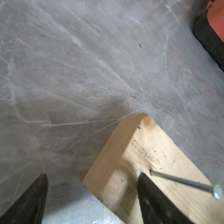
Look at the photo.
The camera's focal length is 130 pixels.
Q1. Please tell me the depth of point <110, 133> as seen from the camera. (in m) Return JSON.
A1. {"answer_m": 0.145}

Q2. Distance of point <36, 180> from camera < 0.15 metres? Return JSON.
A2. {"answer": true}

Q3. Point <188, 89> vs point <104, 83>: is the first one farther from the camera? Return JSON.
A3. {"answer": true}

